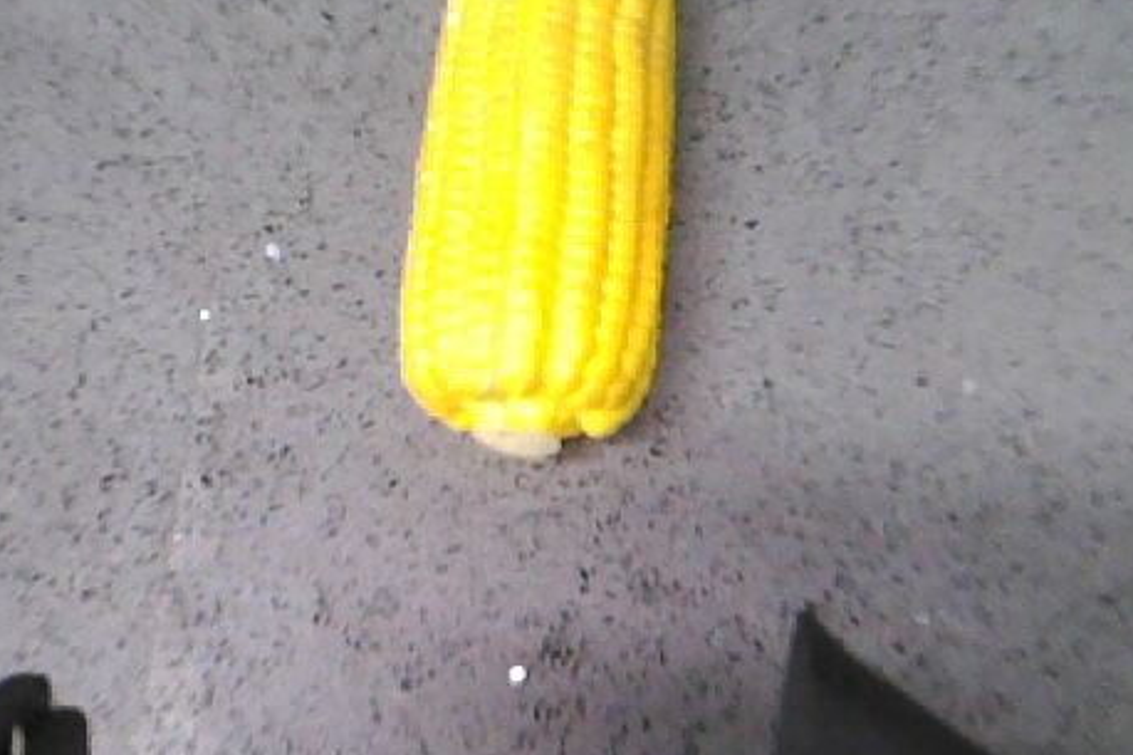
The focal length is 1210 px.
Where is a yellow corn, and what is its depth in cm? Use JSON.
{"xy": [538, 248], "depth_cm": 22.4}
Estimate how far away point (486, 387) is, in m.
0.223
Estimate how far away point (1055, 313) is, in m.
0.255
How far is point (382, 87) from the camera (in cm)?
29.1
